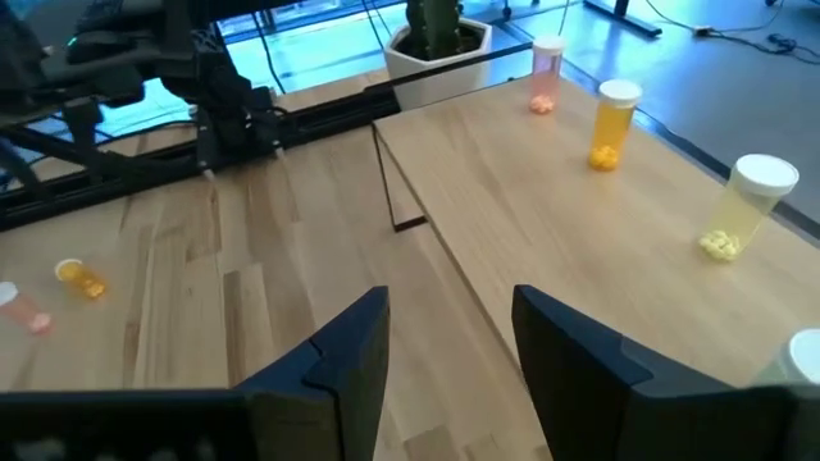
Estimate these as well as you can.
After rotating this photo by 180 degrees, is the cap located at (766,174) to the left or right of the yellow bottle located at (622,91)?
A: right
B: left

B: left

After rotating this photo by 360 degrees, is the cap located at (766,174) to the left or right of the yellow bottle located at (622,91)?
A: left
B: right

B: right

If the robot collected items in top-down order as shown in the photo, which of the cap located at (766,174) or the yellow bottle located at (622,91) would be collected earlier?
A: the cap
B: the yellow bottle

B: the yellow bottle

